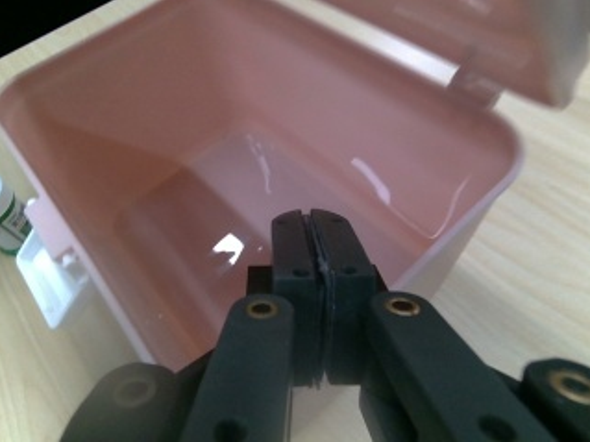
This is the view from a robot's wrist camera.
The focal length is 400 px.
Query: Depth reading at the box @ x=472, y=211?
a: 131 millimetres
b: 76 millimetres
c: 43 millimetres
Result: a
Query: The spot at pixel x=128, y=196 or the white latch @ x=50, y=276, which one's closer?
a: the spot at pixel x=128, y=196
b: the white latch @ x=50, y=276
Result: b
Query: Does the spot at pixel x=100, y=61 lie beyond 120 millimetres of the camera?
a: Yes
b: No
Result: a
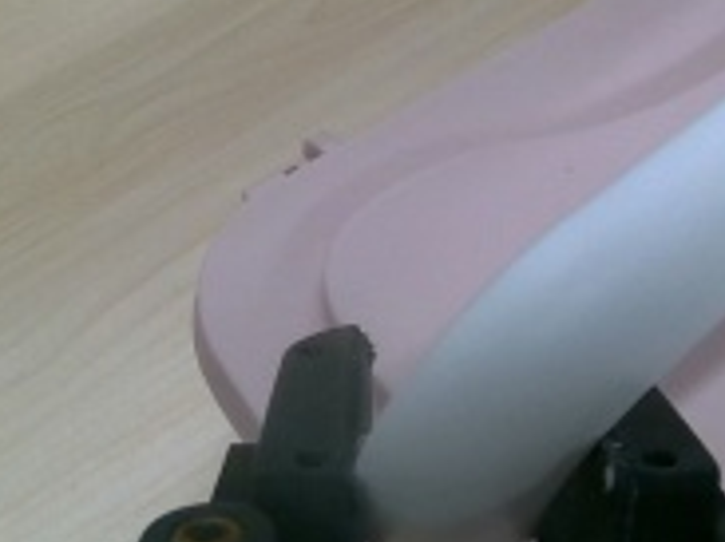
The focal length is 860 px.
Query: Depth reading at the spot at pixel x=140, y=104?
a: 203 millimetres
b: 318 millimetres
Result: b
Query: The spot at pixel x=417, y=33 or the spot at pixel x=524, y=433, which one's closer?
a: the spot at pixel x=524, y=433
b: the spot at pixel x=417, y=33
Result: a
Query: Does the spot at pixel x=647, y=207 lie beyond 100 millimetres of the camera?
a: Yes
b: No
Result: b
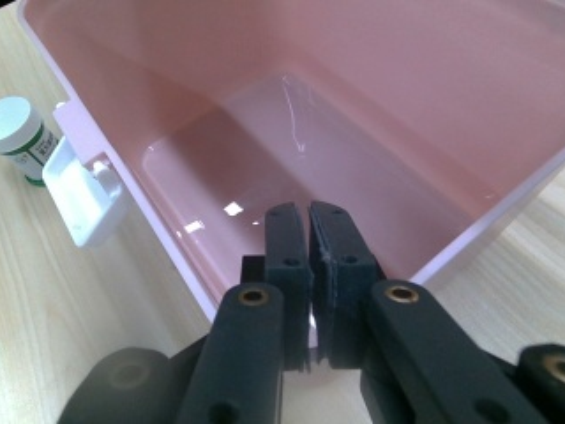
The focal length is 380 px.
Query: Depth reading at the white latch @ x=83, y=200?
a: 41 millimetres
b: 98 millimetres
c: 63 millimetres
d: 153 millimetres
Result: d
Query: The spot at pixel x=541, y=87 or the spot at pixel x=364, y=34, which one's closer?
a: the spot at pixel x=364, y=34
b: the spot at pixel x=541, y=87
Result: b
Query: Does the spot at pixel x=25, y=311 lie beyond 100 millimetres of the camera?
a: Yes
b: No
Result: a
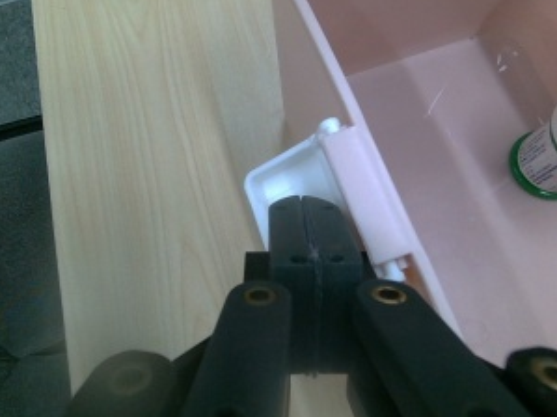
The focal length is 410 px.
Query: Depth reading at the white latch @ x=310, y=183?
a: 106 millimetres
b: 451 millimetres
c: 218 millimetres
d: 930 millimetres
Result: a
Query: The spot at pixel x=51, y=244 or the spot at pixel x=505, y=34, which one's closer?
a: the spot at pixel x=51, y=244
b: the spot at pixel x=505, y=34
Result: b
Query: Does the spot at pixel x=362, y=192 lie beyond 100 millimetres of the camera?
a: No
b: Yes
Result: a
